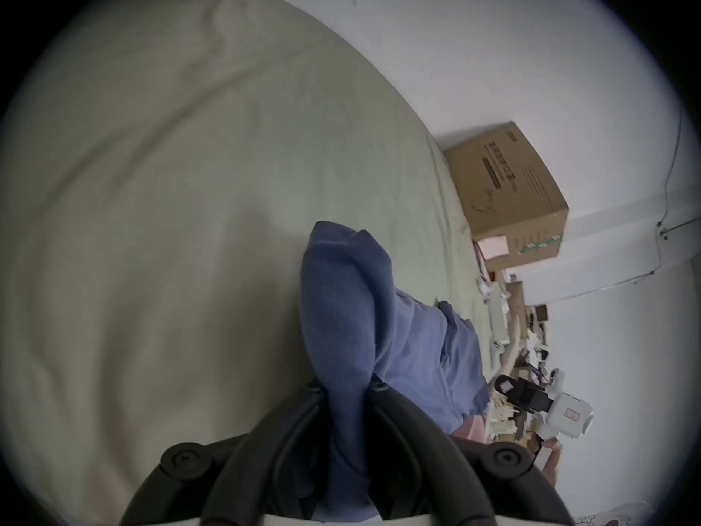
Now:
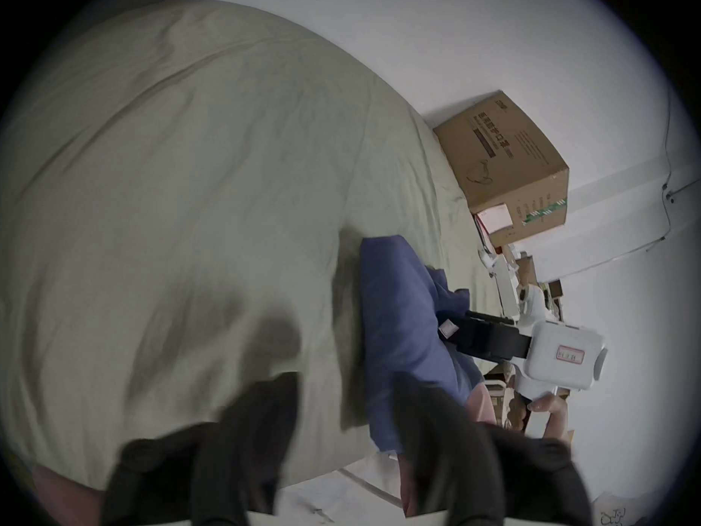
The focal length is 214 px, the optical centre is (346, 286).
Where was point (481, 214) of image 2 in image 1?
[481, 242]
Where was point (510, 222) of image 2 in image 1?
[506, 251]
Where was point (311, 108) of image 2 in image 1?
[361, 144]
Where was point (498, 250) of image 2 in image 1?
[492, 276]
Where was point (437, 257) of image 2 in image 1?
[448, 292]
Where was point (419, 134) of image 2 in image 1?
[434, 159]
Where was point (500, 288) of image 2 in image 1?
[491, 313]
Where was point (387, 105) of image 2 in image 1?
[411, 131]
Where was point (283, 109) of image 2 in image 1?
[341, 146]
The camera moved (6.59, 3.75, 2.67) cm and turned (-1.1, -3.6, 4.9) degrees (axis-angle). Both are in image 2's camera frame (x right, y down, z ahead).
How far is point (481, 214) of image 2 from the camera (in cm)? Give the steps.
In image 1: (481, 242)
Lens distortion: too large to triangulate
Depth by eye ≈ 76.7 cm
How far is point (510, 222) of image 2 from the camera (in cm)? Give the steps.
In image 1: (506, 251)
Lens distortion: too large to triangulate
Depth by eye ≈ 80.0 cm
